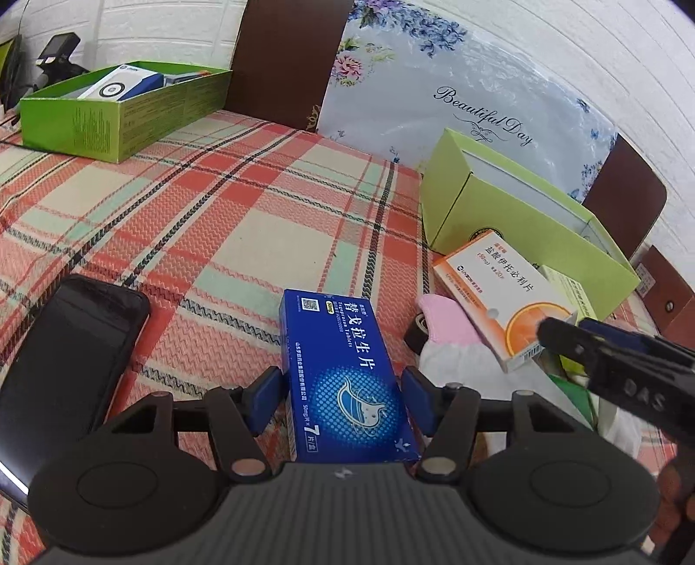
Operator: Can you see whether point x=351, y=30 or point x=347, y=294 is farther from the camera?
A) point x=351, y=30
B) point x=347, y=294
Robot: A)
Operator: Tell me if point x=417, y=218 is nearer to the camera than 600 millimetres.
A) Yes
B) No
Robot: A)
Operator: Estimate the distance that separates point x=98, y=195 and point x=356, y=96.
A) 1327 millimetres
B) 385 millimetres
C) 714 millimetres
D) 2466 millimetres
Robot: B)
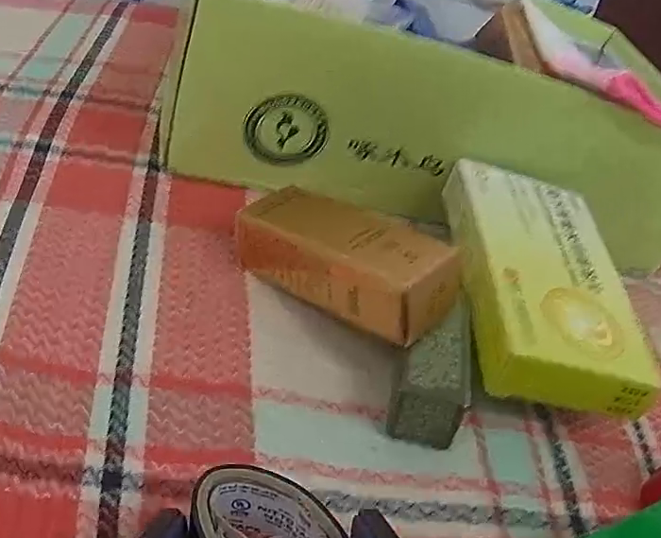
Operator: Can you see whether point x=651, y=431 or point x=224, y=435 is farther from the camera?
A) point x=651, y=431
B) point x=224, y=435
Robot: A)
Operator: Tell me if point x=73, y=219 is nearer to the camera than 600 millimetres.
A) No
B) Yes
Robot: B)
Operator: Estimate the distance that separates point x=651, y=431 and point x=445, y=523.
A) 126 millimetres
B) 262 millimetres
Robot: A)
